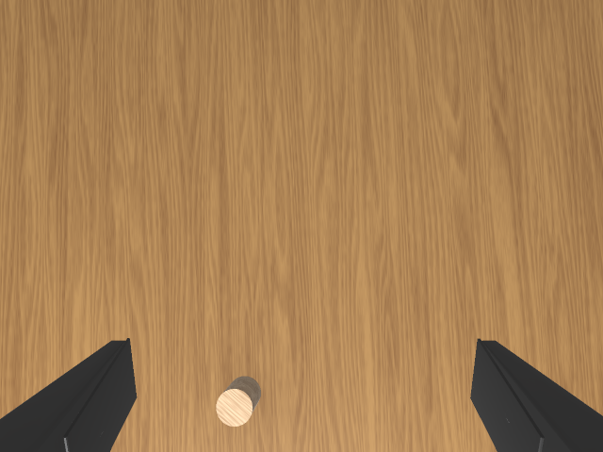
The depth of pixel (438, 253) is 419 mm.
Measured point to point, pixel (452, 104) and the cylinder at (238, 401) are 301 mm apart.
The estimated depth of pixel (452, 104) from the camera is 429 mm.
